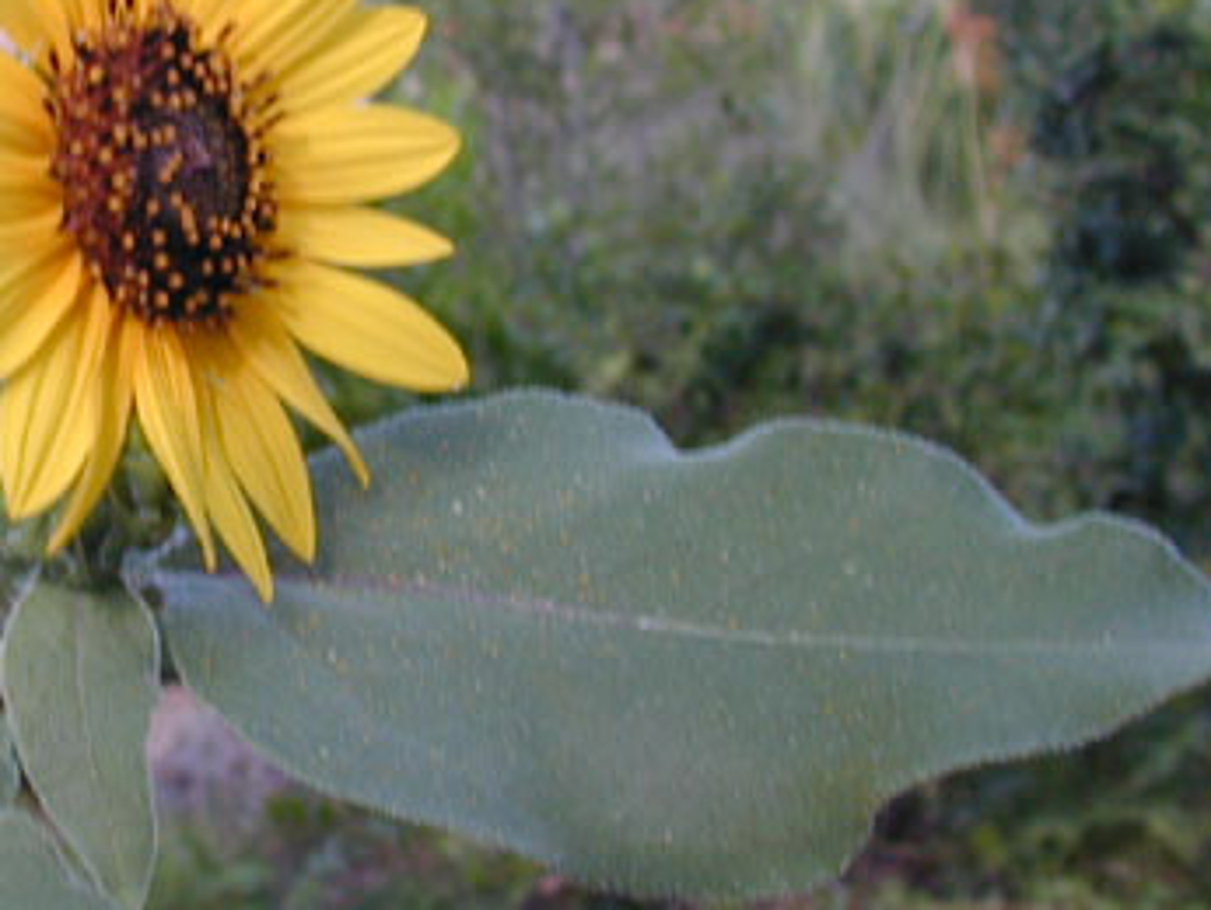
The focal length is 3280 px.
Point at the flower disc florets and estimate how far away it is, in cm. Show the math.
Position in the image: (159, 169)
Endpoints: (117, 15), (201, 323)
Size in pixels = √((201 − 117)² + (323 − 15)²) = 319 px
Actual size ≈ 3.4 cm
Distance from the camera = focal length × actual size / size in pixels = 3280 × 3.4 / 319 = 35.0 cm
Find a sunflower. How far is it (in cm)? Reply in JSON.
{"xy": [152, 159], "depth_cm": 34.6}
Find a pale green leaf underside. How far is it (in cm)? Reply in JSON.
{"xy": [680, 635], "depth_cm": 31.6}
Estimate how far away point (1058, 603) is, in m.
0.310
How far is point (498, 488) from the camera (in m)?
0.333
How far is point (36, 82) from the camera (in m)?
0.339
